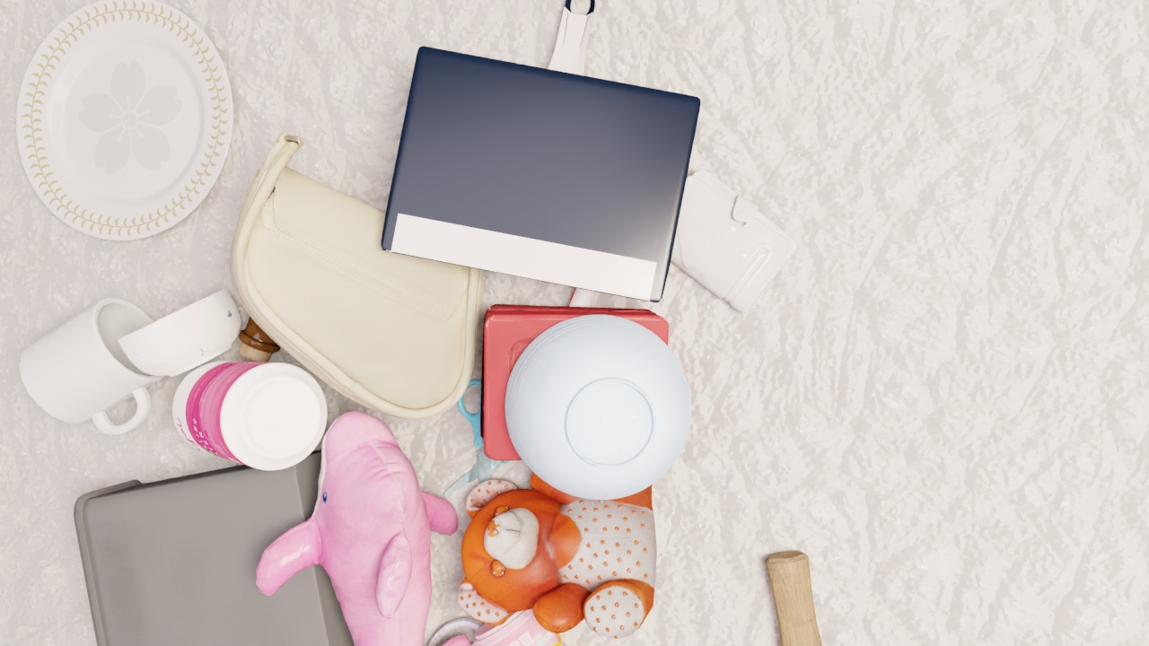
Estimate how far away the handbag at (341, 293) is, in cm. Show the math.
Opposite edges: (241, 210), (469, 380)
Physical span ≈ 25.1 cm
Span in pixels = √((469 - 241)² + (380 - 210)²) = 284 px
Focal length ≈ 820 px
Distance = focal length · physical span / span in pixels = 820 · 25.1 / 284 = 72.5 cm
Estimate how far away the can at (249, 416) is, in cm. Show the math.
Opposite edges: (172, 415), (327, 415)
Physical span ≈ 13.7 cm
Span in pixels = 327 - 172 = 155 px
Distance = focal length · physical span / span in pixels = 820 · 13.7 / 155 = 72.5 cm
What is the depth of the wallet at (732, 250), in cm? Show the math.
Opposite edges: (685, 181), (789, 258)
Physical span ≈ 11.2 cm
Span in pixels = √((789 - 685)² + (258 - 181)²) = 129 px
Distance = focal length · physical span / span in pixels = 820 · 11.2 / 129 = 71.2 cm
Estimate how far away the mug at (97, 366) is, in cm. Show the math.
Opposite edges: (21, 377), (159, 377)
Physical span ≈ 13.3 cm
Span in pixels = 159 - 21 = 138 px
Distance = focal length · physical span / span in pixels = 820 · 13.3 / 138 = 79.0 cm
